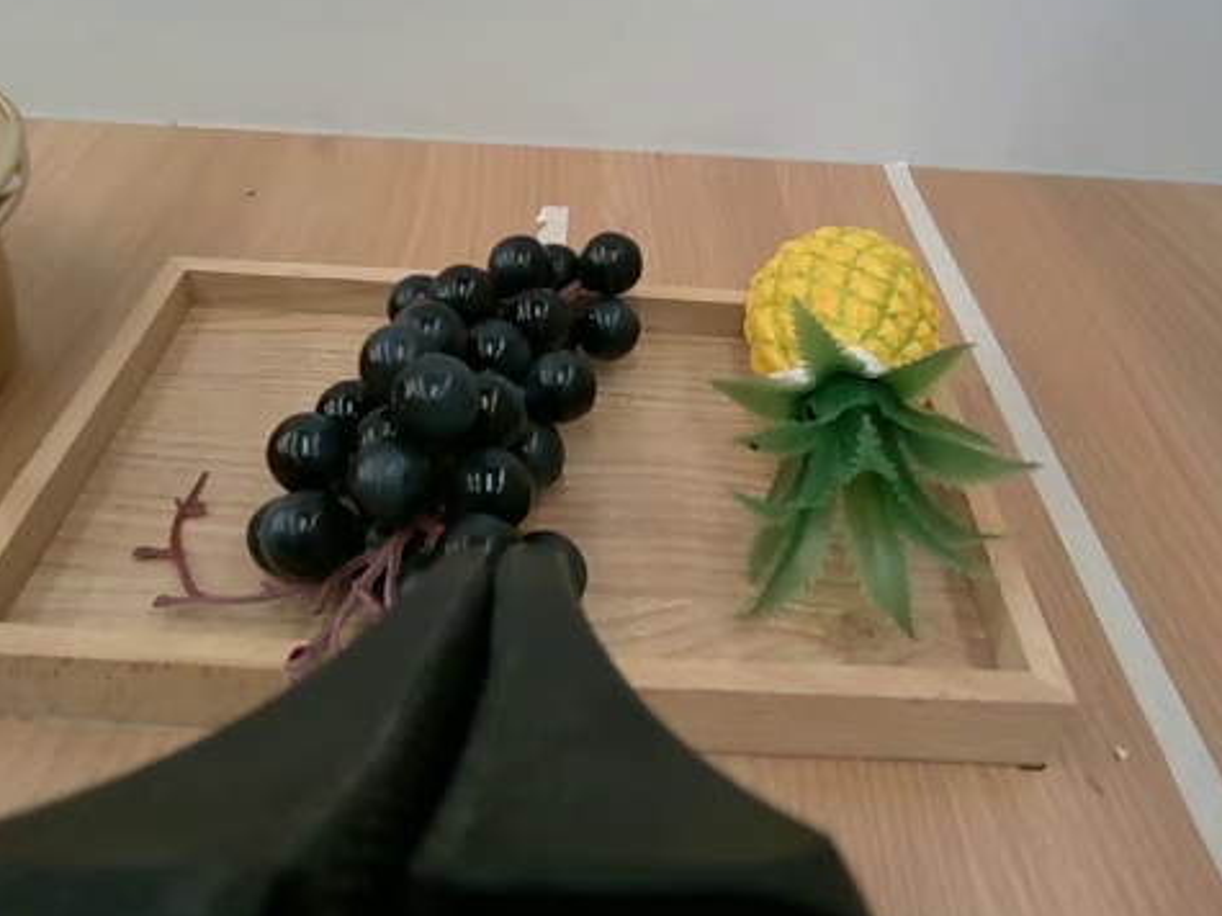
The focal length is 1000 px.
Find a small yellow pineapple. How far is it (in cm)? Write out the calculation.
Position in the image: (857, 281)
Edge pixels: (747, 304), (932, 292)
Size in pixels = sqrt((932 - 747)^2 + (304 - 292)^2) = 185 px
Actual size: about 5.4 cm
Distance = focal length * actual size / size in pixels = 1000 * 5.4 / 185 = 29.2 cm
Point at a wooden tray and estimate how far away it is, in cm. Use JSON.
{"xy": [39, 629], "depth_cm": 22.3}
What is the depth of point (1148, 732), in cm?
24.5
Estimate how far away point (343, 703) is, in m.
0.073
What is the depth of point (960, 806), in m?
0.227
